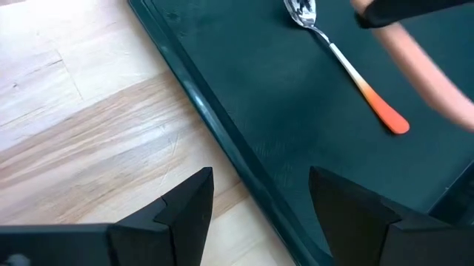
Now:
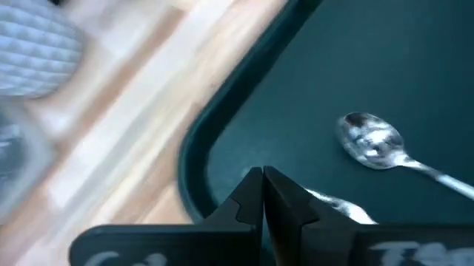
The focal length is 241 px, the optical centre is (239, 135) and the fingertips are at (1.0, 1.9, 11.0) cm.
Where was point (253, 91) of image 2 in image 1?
out of view
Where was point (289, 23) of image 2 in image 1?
out of view
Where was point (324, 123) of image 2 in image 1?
out of view
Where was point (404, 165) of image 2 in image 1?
[311, 28]
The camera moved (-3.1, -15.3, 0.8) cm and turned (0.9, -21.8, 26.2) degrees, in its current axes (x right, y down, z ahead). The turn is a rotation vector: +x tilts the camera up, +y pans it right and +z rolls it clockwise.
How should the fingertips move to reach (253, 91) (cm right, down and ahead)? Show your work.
In image 1: out of view, so can't triangulate
Depth ~ 23.8 cm
Right of the camera = (x - centre x) * depth / focal length = (253 - 239) * 23.8 / 241 = 1.4 cm
Down from the camera = (y - centre y) * depth / focal length = (91 - 135) * 23.8 / 241 = -4.3 cm
Offset = (right, down, depth) - fingertips = (1.4, -4.3, 23.8) - (1.0, 1.9, 11.0) = (0.4, -6.2, 12.8) cm
Would the fingertips close on that exact spot? no
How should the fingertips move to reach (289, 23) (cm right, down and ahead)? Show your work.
In image 1: out of view, so can't triangulate
Depth ~ 24.1 cm
Right of the camera = (x - centre x) * depth / focal length = (289 - 239) * 24.1 / 241 = 5.0 cm
Down from the camera = (y - centre y) * depth / focal length = (23 - 135) * 24.1 / 241 = -11.2 cm
Offset = (right, down, depth) - fingertips = (5.0, -11.2, 24.1) - (1.0, 1.9, 11.0) = (4.0, -13.1, 13.1) cm
Would the fingertips close on that exact spot? no
